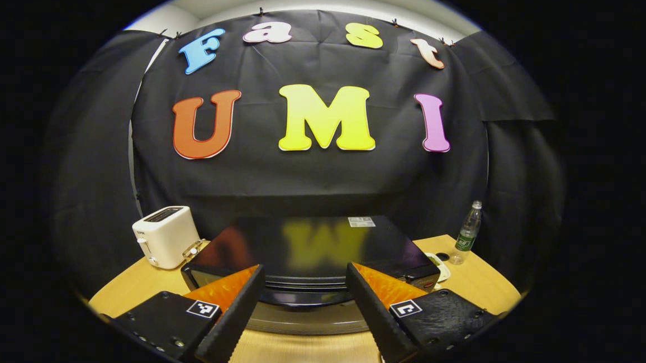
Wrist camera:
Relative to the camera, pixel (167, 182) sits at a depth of 19.4 in.
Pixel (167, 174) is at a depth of 19.3 in.
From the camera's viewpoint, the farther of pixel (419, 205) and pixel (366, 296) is pixel (419, 205).
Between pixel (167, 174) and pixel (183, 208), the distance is 8.7 in.
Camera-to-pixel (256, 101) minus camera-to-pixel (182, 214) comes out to 5.2 in.
